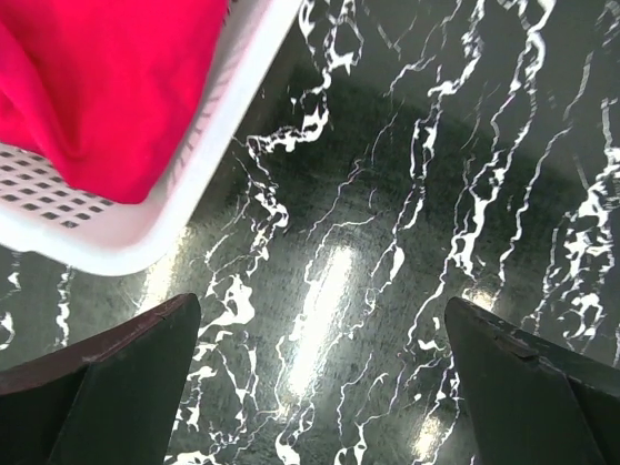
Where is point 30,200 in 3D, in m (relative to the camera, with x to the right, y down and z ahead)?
(-0.147, -0.017, 0.233)

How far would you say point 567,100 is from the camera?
13.45 inches

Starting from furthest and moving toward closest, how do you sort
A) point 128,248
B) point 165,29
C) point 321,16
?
point 321,16
point 165,29
point 128,248

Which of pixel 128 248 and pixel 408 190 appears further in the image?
pixel 408 190

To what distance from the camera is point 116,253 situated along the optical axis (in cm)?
22.5

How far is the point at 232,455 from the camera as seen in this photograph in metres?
0.357

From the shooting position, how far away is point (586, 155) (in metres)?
0.349

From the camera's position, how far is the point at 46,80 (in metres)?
0.275

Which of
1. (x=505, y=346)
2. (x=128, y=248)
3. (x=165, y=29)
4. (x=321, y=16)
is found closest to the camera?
(x=505, y=346)

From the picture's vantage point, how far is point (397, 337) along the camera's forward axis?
35.6 cm

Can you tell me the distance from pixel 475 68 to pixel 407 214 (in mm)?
124

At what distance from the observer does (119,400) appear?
9.1cm

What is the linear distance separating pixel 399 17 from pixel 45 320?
1.141ft

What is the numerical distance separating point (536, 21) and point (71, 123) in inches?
13.43

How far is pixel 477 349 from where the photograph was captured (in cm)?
11.7

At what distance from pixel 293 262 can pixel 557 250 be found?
22.4cm

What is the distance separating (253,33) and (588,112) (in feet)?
0.930

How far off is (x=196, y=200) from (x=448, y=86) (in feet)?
0.714

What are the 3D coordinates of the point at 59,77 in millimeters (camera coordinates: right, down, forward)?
(-154, -96, 276)

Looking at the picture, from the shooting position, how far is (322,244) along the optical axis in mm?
340

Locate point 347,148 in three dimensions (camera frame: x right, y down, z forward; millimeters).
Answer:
(29, -64, 331)

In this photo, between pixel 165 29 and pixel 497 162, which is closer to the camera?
pixel 165 29
